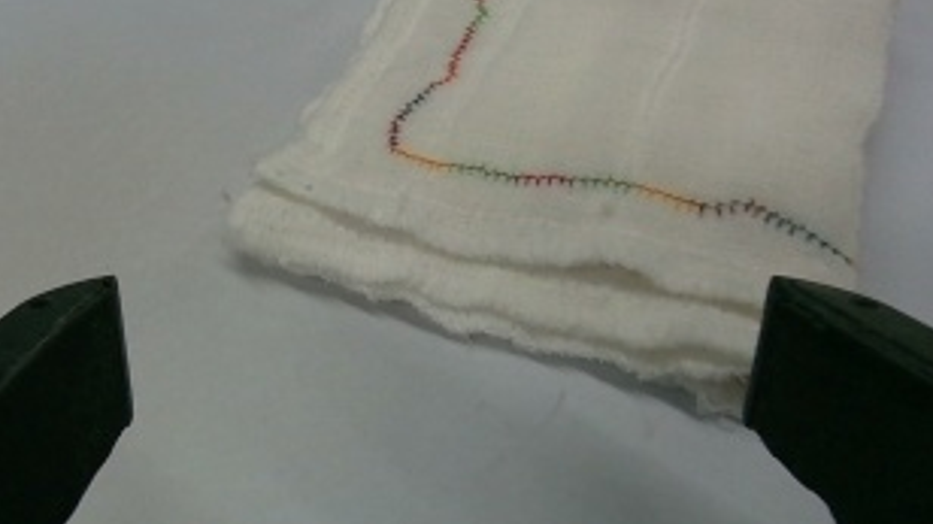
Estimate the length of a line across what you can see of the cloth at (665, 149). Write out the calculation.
Actual size: about 13.6 cm
Edges: (354, 56), (859, 208)
Size in pixels = sqrt((859 - 354)^2 + (208 - 56)^2) = 527 px
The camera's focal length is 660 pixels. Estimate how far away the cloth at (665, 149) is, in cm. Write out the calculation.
Distance from the camera = focal length * actual size / size in pixels = 660 * 13.6 / 527 = 17.0 cm
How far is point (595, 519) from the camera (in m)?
0.126
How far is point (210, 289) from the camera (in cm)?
17.9
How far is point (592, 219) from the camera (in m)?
0.149
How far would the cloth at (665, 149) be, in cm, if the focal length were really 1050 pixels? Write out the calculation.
Distance from the camera = focal length * actual size / size in pixels = 1050 * 13.6 / 527 = 27.1 cm
